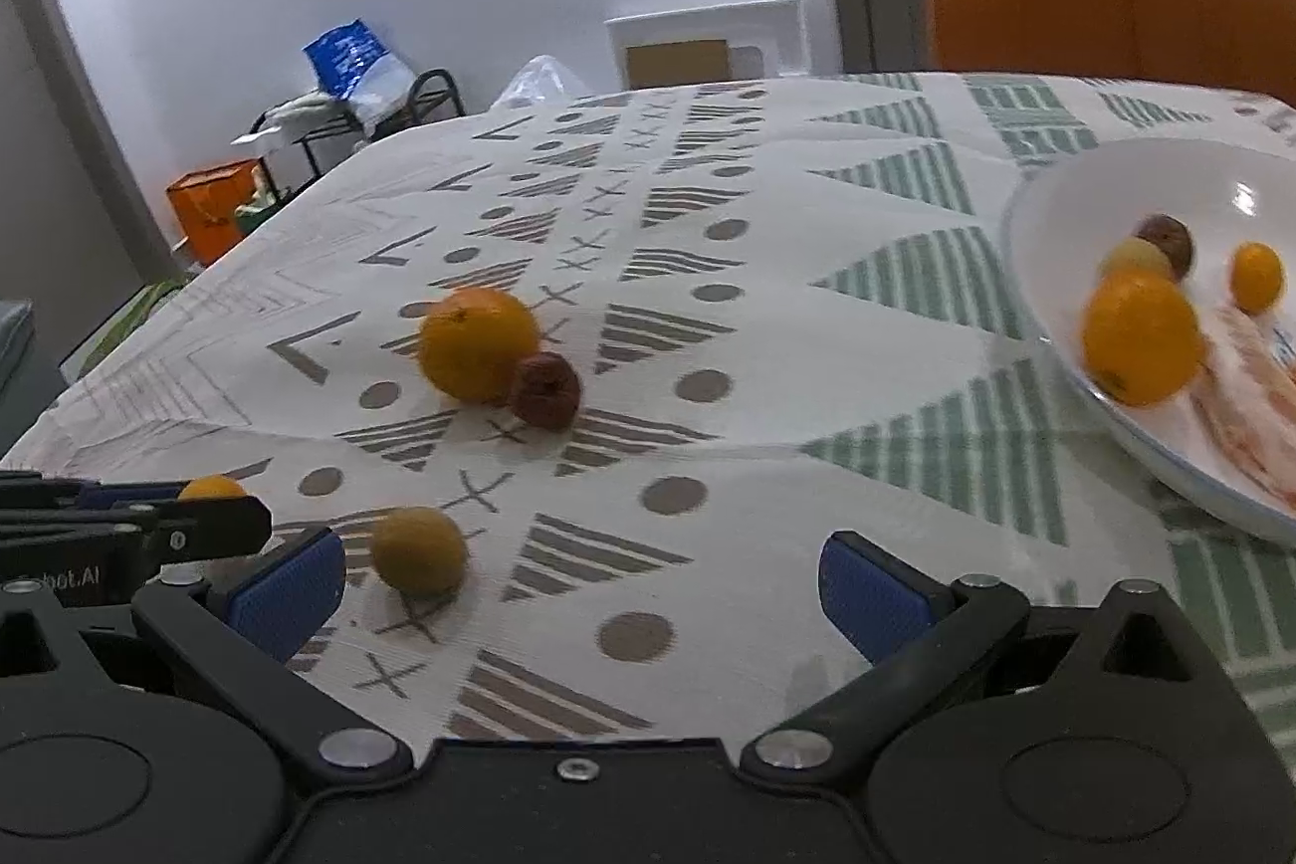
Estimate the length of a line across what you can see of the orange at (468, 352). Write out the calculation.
Physical span ≈ 4.0 cm
Opposite edges: (443, 390), (508, 294)
Span in pixels = √((508 − 443)² + (390 − 294)²) = 116 px
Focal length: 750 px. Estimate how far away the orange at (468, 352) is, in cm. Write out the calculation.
Distance = focal length × physical span ÷ span in pixels = 750 × 4.0 ÷ 116 = 25.9 cm
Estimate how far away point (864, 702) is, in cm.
6.2
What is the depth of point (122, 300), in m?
2.448
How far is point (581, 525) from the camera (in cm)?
20.4
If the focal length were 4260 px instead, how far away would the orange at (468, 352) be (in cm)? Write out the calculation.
Distance = focal length × physical span ÷ span in pixels = 4260 × 4.0 ÷ 116 = 146.9 cm
